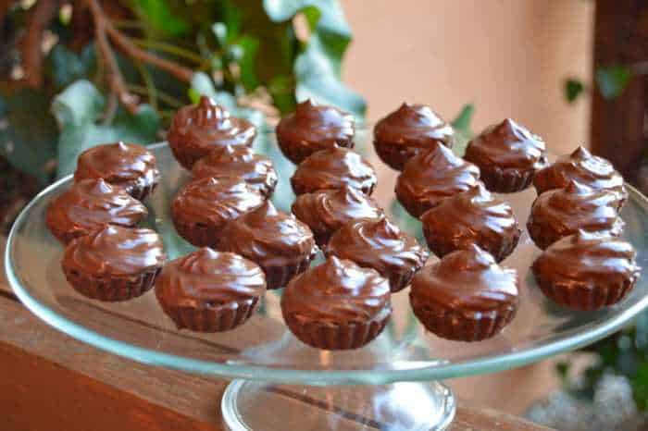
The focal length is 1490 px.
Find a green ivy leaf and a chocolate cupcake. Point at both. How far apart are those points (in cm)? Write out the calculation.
Green ivy leaf: at (87, 127), depth ≈ 90.5 cm
Chocolate cupcake: at (210, 290), depth ≈ 61.7 cm
Gap in the image plane ≈ 12.9 cm
Depth gap = 90.5 - 61.7 = 28.8 cm
Straight-line distance = √(gap in the image plane² + depth gap²) = √(12.9² + 28.8²) = 31.6 cm
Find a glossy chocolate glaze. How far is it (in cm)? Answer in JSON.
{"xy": [467, 284], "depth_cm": 61.4}
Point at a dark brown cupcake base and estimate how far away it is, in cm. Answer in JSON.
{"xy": [462, 322], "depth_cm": 60.4}
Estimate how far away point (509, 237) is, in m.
0.68
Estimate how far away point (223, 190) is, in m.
0.72
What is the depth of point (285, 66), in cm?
103.9
